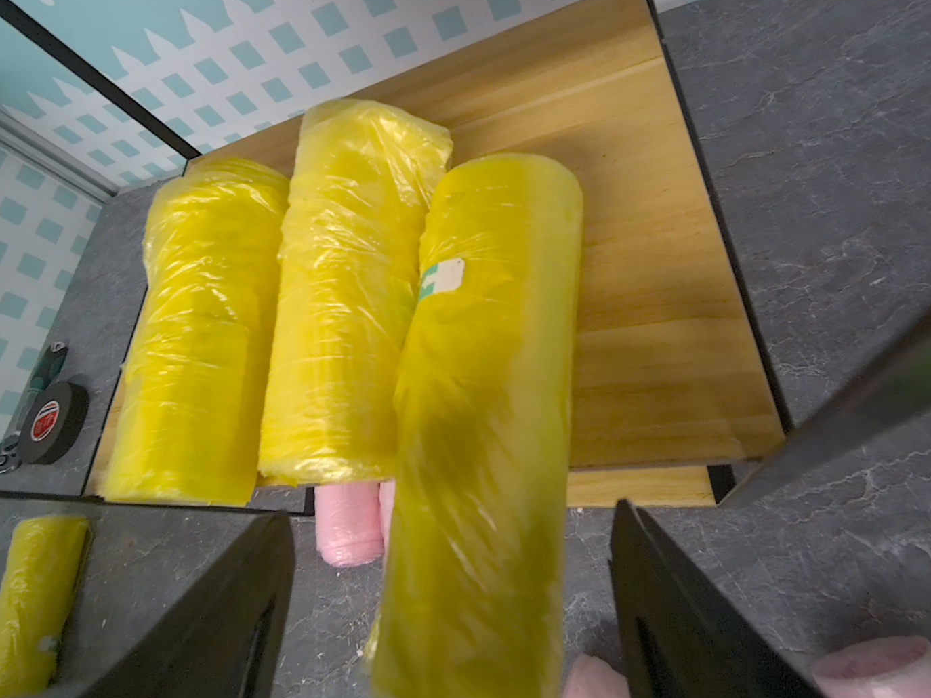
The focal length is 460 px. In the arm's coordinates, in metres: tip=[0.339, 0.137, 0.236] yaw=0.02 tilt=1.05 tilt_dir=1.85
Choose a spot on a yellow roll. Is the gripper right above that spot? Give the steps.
Yellow roll: pixel (470, 627)
Where the gripper would land: (456, 551)
Offset right in the image ≈ 0.003 m
Offset up in the image ≈ -0.012 m
Image right, in the arm's axes = (cos(yaw), sin(yaw)) = (cos(0.02), sin(0.02)) = (1.000, 0.020)
Image up, in the arm's axes = (-sin(yaw), cos(yaw)) = (-0.020, 1.000)
Move = offset right * image right + offset up * image up = 0.003 * (1.000, 0.020) + (-0.012) * (-0.020, 1.000) = (0.003, -0.012) m
Goal = tip + move = (0.339, 0.137) + (0.003, -0.012) = (0.342, 0.125) m
Distance to move = sqrt(0.003^2 + (-0.012)^2) = 0.012 m
Lined up (within 0.02 m)? 0.012 < 0.02, so yes
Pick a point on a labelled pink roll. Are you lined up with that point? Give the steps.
Labelled pink roll: pixel (601, 686)
Where the gripper would land: (456, 551)
Offset right in the image ≈ 0.000 m
Offset up in the image ≈ -0.047 m
Image right, in the arm's axes = (cos(yaw), sin(yaw)) = (cos(0.02), sin(0.02)) = (1.000, 0.020)
Image up, in the arm's axes = (-sin(yaw), cos(yaw)) = (-0.020, 1.000)
Move = offset right * image right + offset up * image up = 0.000 * (1.000, 0.020) + (-0.047) * (-0.020, 1.000) = (0.001, -0.047) m
Goal = tip + move = (0.339, 0.137) + (0.001, -0.047) = (0.340, 0.090) m
Distance to move = sqrt(0.001^2 + (-0.047)^2) = 0.047 m
Lined up (within 0.02 m)? 0.047 >= 0.02, so no
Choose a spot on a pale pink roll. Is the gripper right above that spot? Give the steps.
Pale pink roll: pixel (890, 672)
Where the gripper would land: (456, 551)
Offset right in the image ≈ 0.113 m
Offset up in the image ≈ -0.032 m
Image right, in the arm's axes = (cos(yaw), sin(yaw)) = (cos(0.02), sin(0.02)) = (1.000, 0.020)
Image up, in the arm's axes = (-sin(yaw), cos(yaw)) = (-0.020, 1.000)
Move = offset right * image right + offset up * image up = 0.113 * (1.000, 0.020) + (-0.032) * (-0.020, 1.000) = (0.114, -0.030) m
Goal = tip + move = (0.339, 0.137) + (0.114, -0.030) = (0.453, 0.107) m
Distance to move = sqrt(0.114^2 + (-0.030)^2) = 0.118 m
Lined up (within 0.02 m)? 0.118 >= 0.02, so no
